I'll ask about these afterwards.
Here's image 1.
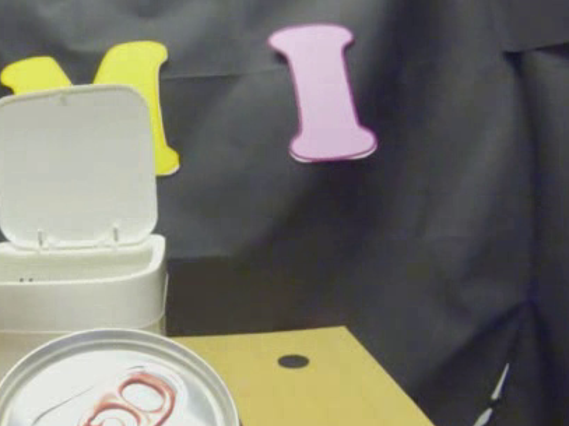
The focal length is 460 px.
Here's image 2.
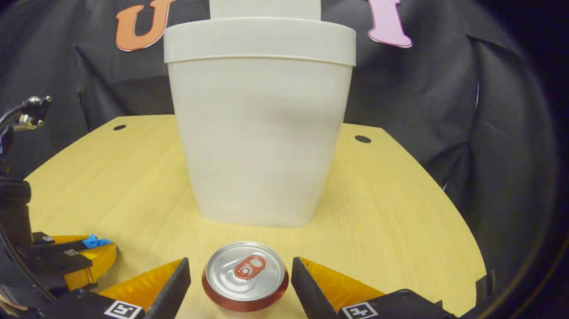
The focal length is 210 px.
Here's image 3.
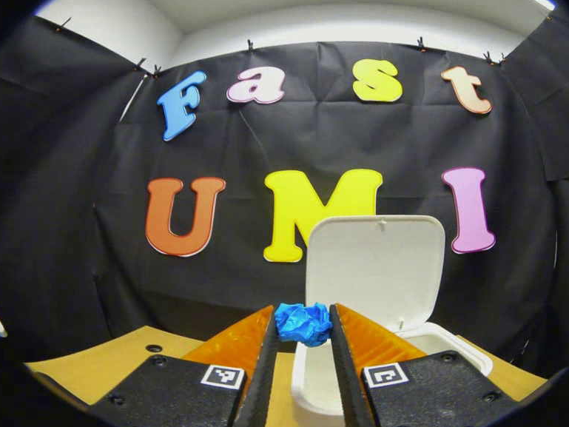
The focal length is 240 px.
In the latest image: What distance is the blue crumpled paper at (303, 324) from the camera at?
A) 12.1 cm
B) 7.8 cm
A) 12.1 cm
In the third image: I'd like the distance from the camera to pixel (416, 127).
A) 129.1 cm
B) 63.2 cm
B) 63.2 cm
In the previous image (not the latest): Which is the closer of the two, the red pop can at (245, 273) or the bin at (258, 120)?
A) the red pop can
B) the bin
A) the red pop can
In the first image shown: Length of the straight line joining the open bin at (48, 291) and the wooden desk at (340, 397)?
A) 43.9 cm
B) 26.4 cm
A) 43.9 cm
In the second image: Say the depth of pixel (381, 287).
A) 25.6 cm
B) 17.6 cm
B) 17.6 cm
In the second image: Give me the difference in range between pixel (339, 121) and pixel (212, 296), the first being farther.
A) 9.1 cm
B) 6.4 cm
A) 9.1 cm
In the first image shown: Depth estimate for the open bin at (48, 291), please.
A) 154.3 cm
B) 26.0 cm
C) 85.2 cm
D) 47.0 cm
B) 26.0 cm
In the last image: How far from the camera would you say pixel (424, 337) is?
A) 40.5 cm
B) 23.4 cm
B) 23.4 cm
